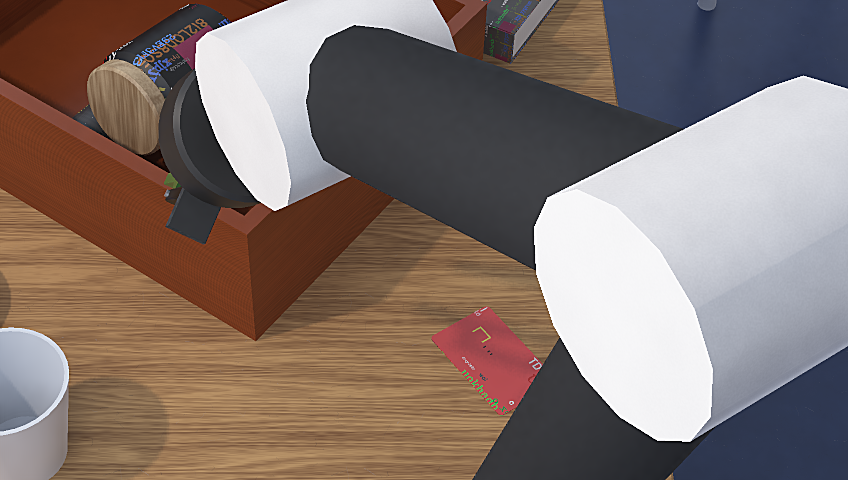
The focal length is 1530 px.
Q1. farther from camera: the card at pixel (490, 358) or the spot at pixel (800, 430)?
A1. spot at pixel (800, 430)

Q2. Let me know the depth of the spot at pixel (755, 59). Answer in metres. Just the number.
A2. 2.290

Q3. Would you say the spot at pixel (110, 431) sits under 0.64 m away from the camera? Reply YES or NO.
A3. NO.

